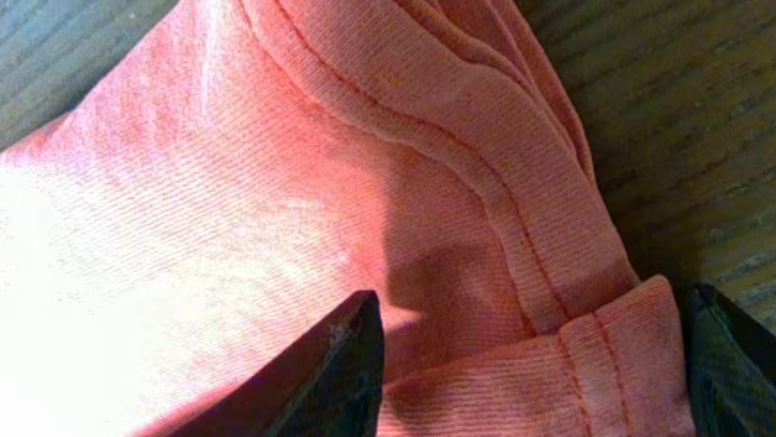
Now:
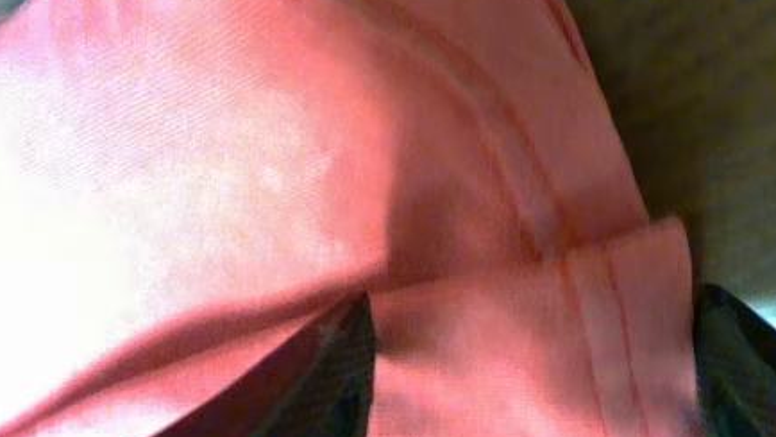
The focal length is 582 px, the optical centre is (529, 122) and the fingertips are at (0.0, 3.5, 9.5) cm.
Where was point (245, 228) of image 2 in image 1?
[266, 322]
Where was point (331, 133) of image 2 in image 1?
[347, 233]
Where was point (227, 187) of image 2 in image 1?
[250, 285]
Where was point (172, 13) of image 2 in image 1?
[204, 132]
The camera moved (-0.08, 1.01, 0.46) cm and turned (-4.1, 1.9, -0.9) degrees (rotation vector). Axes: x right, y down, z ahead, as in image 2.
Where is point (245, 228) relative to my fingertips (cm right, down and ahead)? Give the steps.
In image 1: (266, 322)
Lens distortion: small
Without the rotation = (266, 322) rotated by (4.1, -1.9, 0.9) degrees = (246, 275)
Shift in y = 275 - 228 = 47 px
Pixels from centre = 275 - 122 = 153 px
Depth = (focal length * move down - pixels from centre * move ahead) / shift = (582 * 1.01 - 153 * 0.46) / 47 = (587.82 - 70.38) / 47 = 517.44 / 47 = 11.0 cm
Right of the camera = (x - centre x) * depth / focal length = (245 - 529) * 11.0 / 582 = -5.4 cm
Down from the camera = (y - centre y) * depth / focal length = (228 - 122) * 11.0 / 582 = 2.0 cm
From the fingertips = (right, down, depth) - fingertips = (-5.4, 2.0, 11.0) - (0.0, 3.5, 9.5) = (-5.4, -1.5, 1.5) cm
If I closed now, would that point be between the fingertips? no
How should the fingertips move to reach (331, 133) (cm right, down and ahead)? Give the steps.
In image 1: (347, 233)
Lens distortion: small
Without the rotation = (347, 233) rotated by (4.1, -1.9, 0.9) degrees = (326, 188)
Shift in y = 188 - 133 = 55 px
Pixels from centre = 188 - 122 = 66 px
Depth = (focal length * move down - pixels from centre * move ahead) / shift = (582 * 1.01 - 66 * 0.46) / 55 = (587.82 - 30.36) / 55 = 557.46 / 55 = 10.1 cm
Right of the camera = (x - centre x) * depth / focal length = (331 - 529) * 10.1 / 582 = -3.4 cm
Down from the camera = (y - centre y) * depth / focal length = (133 - 122) * 10.1 / 582 = 0.2 cm
From the fingertips = (right, down, depth) - fingertips = (-3.4, 0.2, 10.1) - (0.0, 3.5, 9.5) = (-3.4, -3.3, 0.6) cm
If I closed now, would that point be between the fingertips? no
